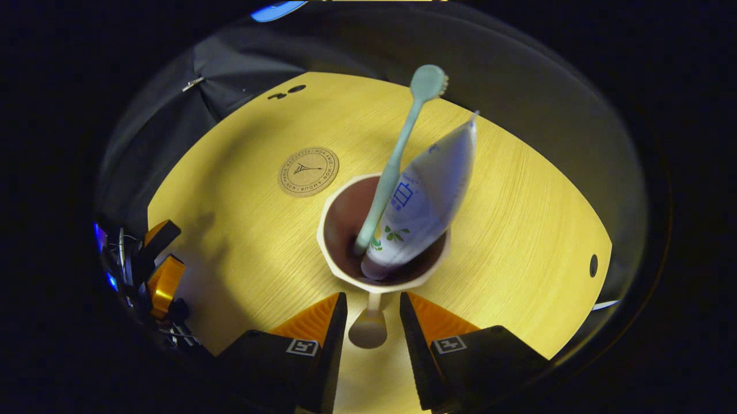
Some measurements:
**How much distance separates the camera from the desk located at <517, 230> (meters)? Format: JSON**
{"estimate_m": 0.174}

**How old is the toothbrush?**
The photo can't show how old the toothbrush is.

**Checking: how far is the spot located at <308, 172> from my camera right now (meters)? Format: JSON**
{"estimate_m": 0.239}

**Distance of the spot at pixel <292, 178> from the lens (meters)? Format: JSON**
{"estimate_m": 0.238}

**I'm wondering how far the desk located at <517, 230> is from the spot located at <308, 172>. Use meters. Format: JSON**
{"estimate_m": 0.290}

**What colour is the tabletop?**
The tabletop is a yellowish wood colour.

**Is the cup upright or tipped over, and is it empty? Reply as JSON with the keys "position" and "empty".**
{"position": "upright", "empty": false}

